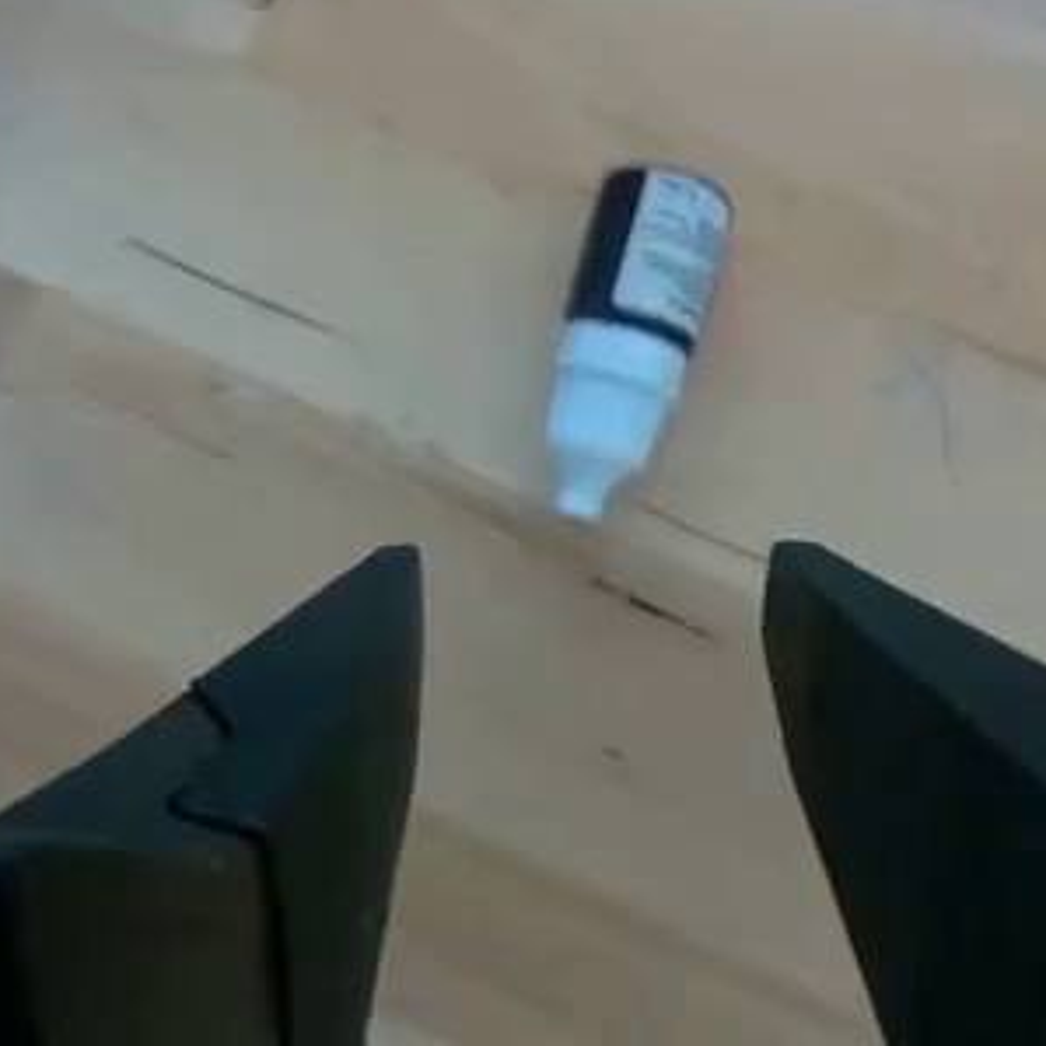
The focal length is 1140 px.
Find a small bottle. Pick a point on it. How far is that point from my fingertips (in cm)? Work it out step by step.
Where the fingertips would meet: at (623, 603), depth ≈ 10.9 cm
Small bottle: at (645, 278), depth ≈ 15.3 cm
Forward = object depth - fingertip depth = 15.3 - 10.9 = 4.4 cm
Right of the fingertips ≈ 0.7 cm
Down from the fingertips ≈ -3.6 cm
Total distance = √(forward² + right² + down²) = √(4.4² + 0.7² + (-3.6)²) = 5.7 cm
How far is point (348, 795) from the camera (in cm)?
7.5
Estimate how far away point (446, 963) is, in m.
0.155
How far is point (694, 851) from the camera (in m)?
0.154
